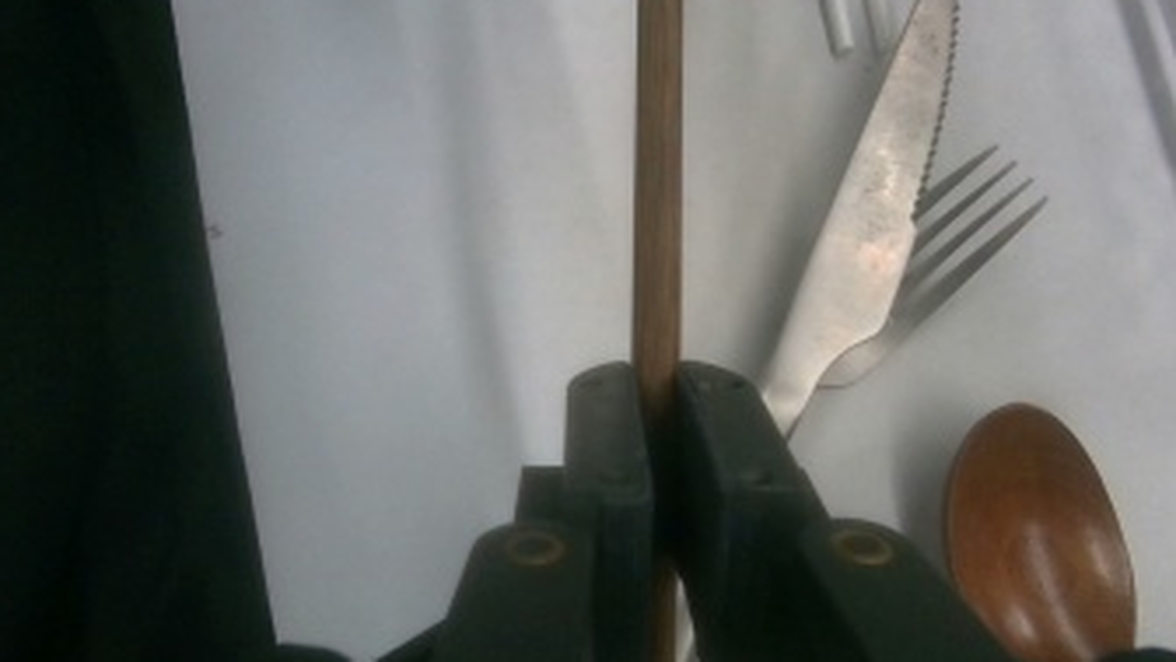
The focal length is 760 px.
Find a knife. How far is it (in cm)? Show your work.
Position in the image: (862, 243)
Edges: (793, 424), (954, 21)
Size in pixels = √((954 - 793)² + (424 - 21)²) = 434 px
Real size ≈ 10.0 cm
Depth = focal length × real size / size in pixels = 760 × 10.0 / 434 = 17.5 cm
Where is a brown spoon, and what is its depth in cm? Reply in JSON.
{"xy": [1037, 555], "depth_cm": 15.8}
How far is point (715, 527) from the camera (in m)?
0.07
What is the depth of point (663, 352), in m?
0.09
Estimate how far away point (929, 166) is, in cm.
16.8
